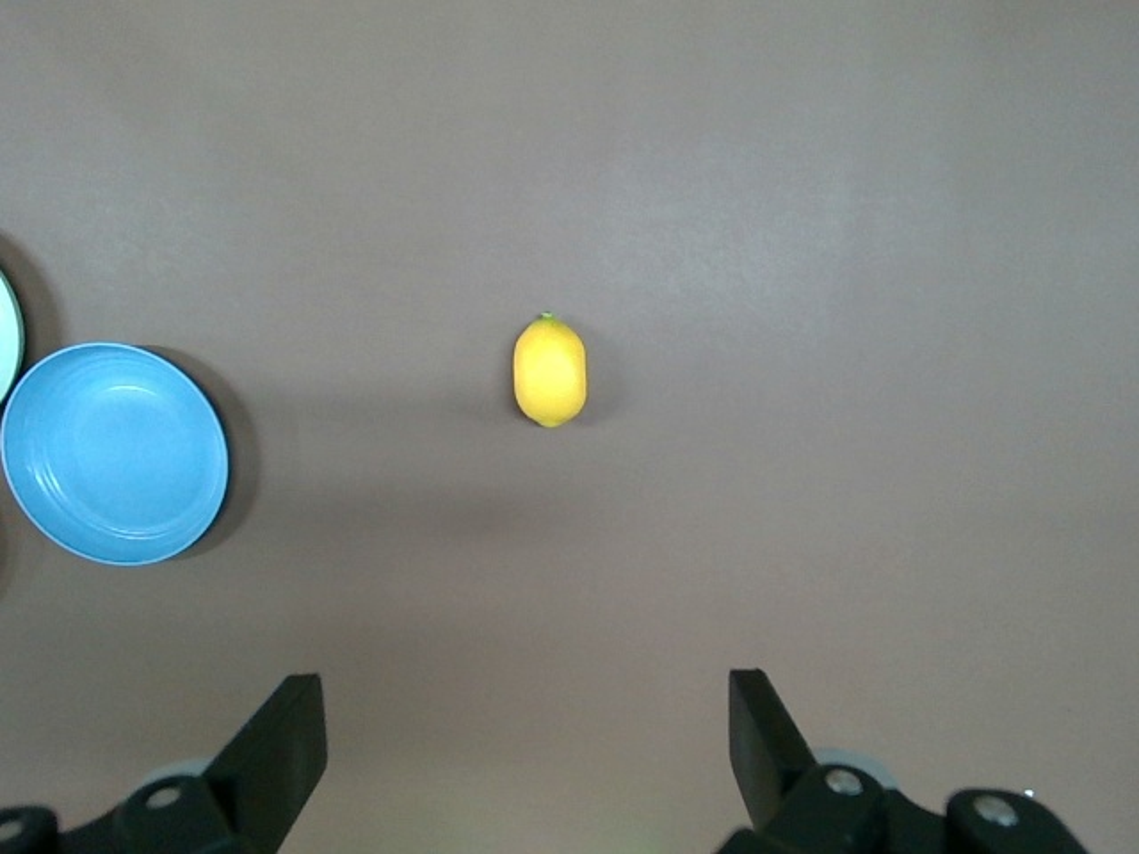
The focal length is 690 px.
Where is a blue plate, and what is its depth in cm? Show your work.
Pixel: (113, 440)
Opposite edges: (113, 344), (113, 563)
Apparent span = 563 - 344 = 219 px
Real span ~ 19.7 cm
Distance from the camera = focal length * real span / apparent span = 690 * 19.7 / 219 = 62.1 cm
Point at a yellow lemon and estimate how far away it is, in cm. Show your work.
Pixel: (547, 351)
Opposite edges: (546, 313), (553, 425)
Apparent span = sqrt((553 - 546)**2 + (425 - 313)**2) = 112 px
Real span ~ 9.1 cm
Distance from the camera = focal length * real span / apparent span = 690 * 9.1 / 112 = 56.1 cm
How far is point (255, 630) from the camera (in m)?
0.65
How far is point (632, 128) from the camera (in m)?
0.56
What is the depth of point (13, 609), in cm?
65.1
